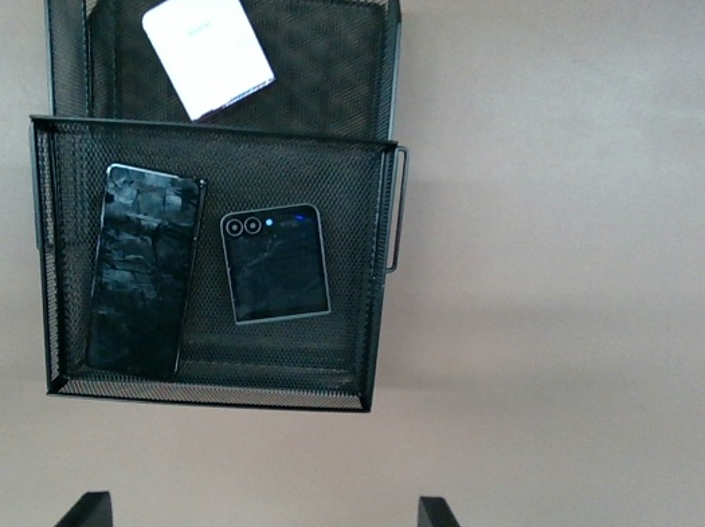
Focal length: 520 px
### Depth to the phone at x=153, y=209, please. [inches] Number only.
15.1

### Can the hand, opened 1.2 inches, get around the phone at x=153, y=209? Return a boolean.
False

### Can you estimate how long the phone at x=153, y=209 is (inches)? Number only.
6.2

